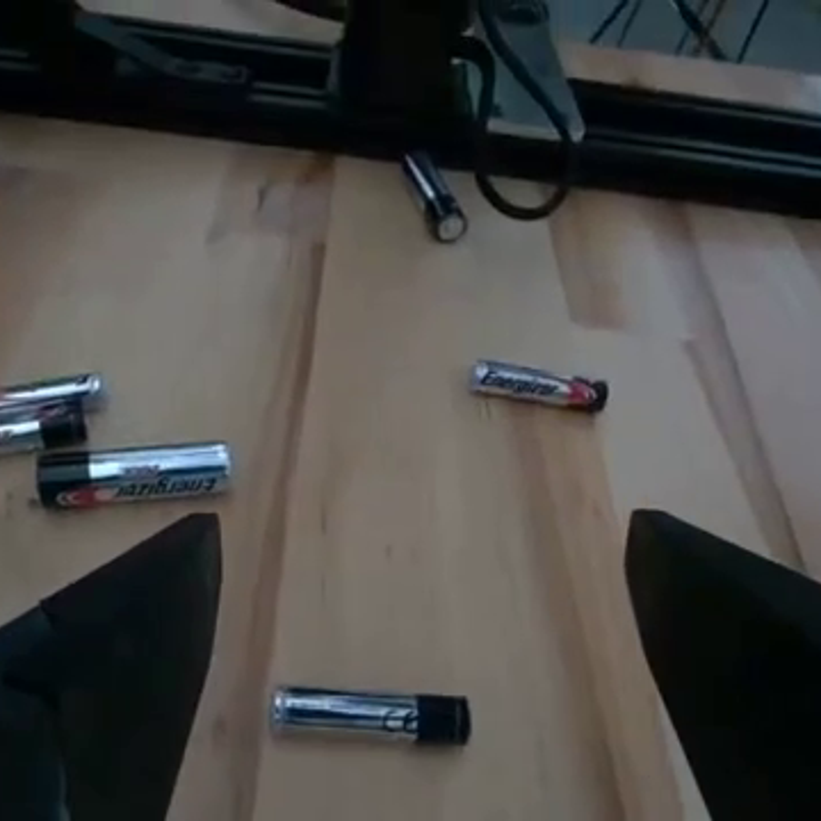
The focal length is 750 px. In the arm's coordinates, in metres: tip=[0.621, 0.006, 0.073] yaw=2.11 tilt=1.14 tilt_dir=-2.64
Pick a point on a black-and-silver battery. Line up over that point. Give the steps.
Black-and-silver battery: at (400, 717)
Where the gripper would land: (354, 734)
Error right in the picture ~ 0.010 m
Error up in the picture ~ 0.003 m
Picture right, in the arm's axes = (cos(yaw), sin(yaw)) = (cos(2.11), sin(2.11)) = (-0.513, 0.858)
Picture up, in the arm's axes = (-sin(yaw), cos(yaw)) = (-0.858, -0.513)
Move = error right * picture right + error up * picture up = 0.010 * (-0.513, 0.858) + 0.003 * (-0.858, -0.513) = (-0.008, 0.007) m
Target = tip + move = (0.621, 0.006) + (-0.008, 0.007) = (0.613, 0.013) m
Distance to move = sqrt((-0.008)**2 + 0.007**2) = 0.011 m
Already lined up (within 0.02 m)? 0.011 < 0.02, so yes
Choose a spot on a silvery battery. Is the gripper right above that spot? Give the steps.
Silvery battery: at (7, 402)
Where the gripper would land: (354, 734)
Error right in the picture ~ -0.098 m
Error up in the picture ~ 0.084 m
Picture right, in the arm's axes = (cos(yaw), sin(yaw)) = (cos(2.11), sin(2.11)) = (-0.513, 0.858)
Picture up, in the arm's axes = (-sin(yaw), cos(yaw)) = (-0.858, -0.513)
Move = error right * picture right + error up * picture up = -0.098 * (-0.513, 0.858) + 0.084 * (-0.858, -0.513) = (-0.022, -0.127) m
Target = tip + move = (0.621, 0.006) + (-0.022, -0.127) = (0.599, -0.121) m
Distance to move = sqrt((-0.022)**2 + (-0.127)**2) = 0.129 m
Lined up (within 0.02 m)? 0.129 >= 0.02, so no
